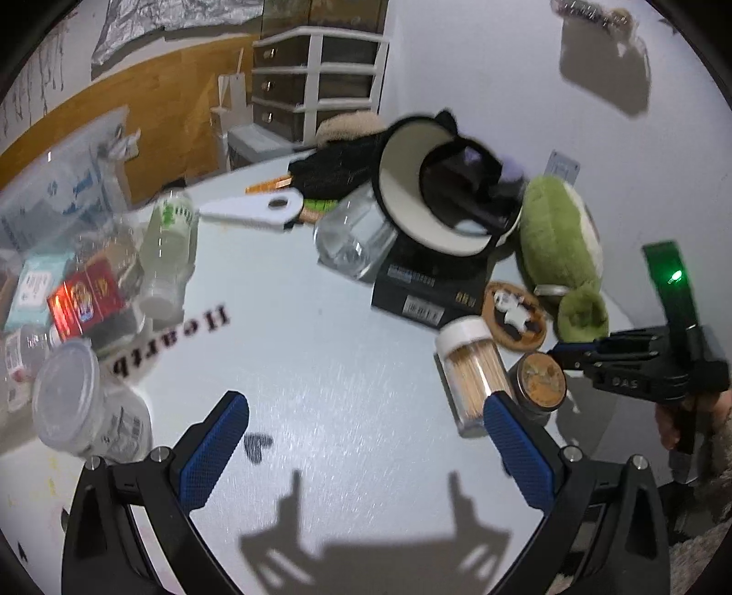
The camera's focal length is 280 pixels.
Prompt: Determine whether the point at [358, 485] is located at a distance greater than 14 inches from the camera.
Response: No

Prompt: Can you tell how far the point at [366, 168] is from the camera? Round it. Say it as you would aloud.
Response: Fifteen inches

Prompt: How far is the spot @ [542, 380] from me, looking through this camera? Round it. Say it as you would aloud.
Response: Seven inches

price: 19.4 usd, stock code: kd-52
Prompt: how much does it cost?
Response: 19.4 usd

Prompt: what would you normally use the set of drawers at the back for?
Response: they're for storing small things and keeping them tidy.

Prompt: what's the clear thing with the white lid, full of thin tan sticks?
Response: it's a jar of toothpicks.

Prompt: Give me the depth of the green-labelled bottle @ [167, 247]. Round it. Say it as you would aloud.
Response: Ten inches

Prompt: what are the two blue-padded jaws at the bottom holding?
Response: they're open and not holding anything.

